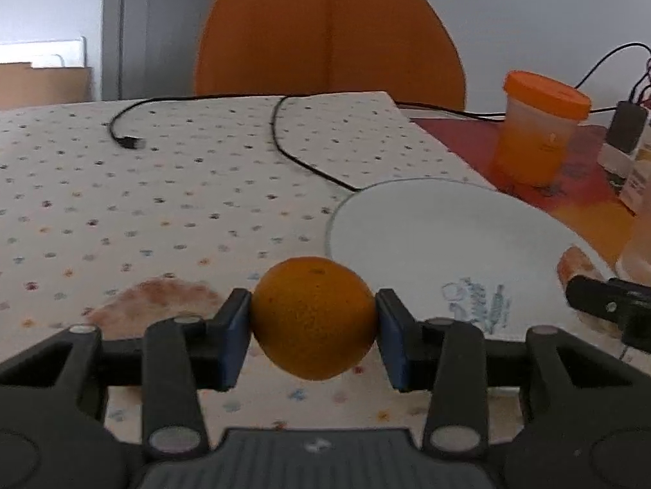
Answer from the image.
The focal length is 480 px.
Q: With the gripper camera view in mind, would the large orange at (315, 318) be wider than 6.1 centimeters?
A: No.
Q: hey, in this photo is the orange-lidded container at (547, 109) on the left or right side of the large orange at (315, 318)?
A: Right.
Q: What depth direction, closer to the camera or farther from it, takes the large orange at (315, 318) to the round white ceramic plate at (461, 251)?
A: Farther.
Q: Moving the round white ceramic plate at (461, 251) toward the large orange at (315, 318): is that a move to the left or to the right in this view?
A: Left.
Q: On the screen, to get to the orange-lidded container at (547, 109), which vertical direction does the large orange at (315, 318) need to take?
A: Up.
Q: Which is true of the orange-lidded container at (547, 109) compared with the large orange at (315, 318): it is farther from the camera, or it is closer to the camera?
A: Farther.
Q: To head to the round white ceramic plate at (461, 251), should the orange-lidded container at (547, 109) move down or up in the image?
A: Down.
